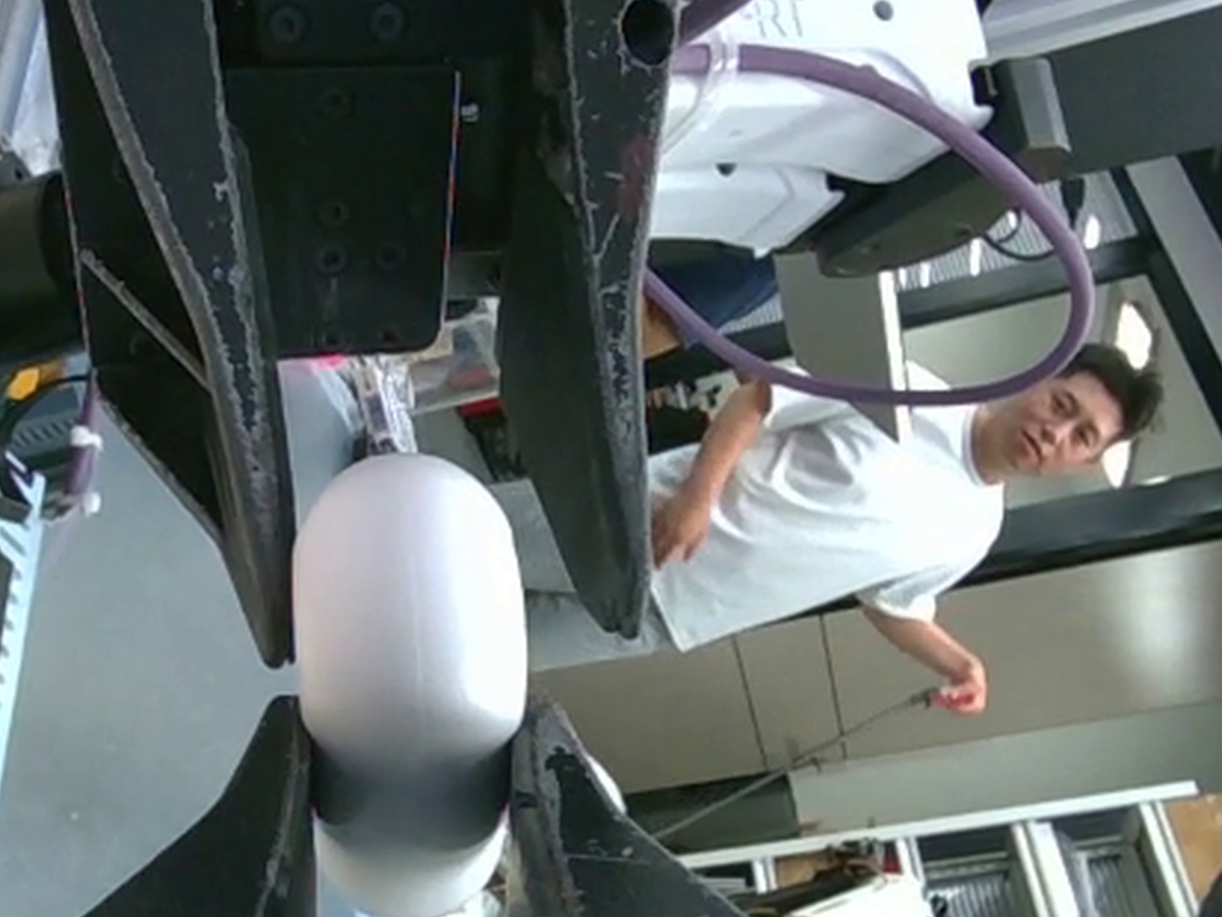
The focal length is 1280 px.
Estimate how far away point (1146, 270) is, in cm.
455.9
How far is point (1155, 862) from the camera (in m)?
4.082
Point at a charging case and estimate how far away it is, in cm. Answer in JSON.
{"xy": [406, 625], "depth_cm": 12.3}
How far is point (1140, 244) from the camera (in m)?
4.576
